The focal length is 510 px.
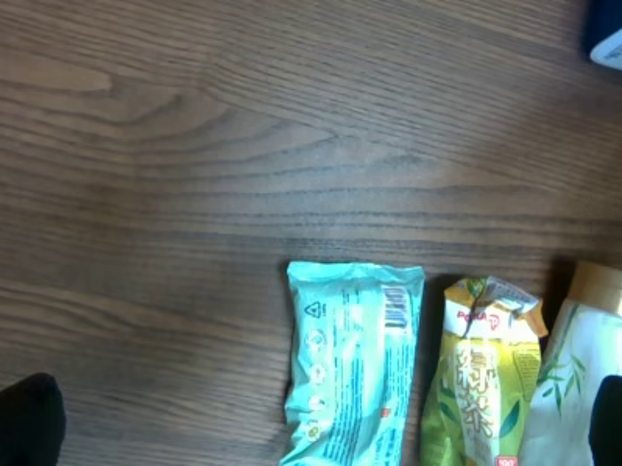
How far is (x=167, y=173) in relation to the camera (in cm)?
29.1

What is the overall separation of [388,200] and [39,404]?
249 mm

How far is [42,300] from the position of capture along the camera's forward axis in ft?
0.930

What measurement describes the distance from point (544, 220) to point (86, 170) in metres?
0.286

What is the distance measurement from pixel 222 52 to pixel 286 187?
0.087 meters

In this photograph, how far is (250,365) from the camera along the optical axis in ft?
0.999

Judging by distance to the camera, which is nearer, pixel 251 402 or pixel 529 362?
pixel 529 362

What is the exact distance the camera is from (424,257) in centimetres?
32.0

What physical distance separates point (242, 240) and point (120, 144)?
0.087 meters

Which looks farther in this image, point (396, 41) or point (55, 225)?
point (396, 41)

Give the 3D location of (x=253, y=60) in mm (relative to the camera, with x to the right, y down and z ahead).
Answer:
(-34, -102, 296)

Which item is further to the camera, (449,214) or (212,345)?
(449,214)

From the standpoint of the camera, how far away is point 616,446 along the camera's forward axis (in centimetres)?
8.0

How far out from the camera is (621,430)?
80mm

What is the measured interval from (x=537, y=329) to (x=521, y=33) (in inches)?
7.44

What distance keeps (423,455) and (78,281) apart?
0.748 ft

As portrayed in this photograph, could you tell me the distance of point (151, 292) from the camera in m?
0.293

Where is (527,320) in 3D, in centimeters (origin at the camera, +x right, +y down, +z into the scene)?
(12.3, 4.9, 28.4)

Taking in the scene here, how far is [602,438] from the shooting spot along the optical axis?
85 millimetres

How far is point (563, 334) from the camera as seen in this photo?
292 mm

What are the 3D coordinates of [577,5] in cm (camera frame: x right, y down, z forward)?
(17.8, -15.2, 32.9)
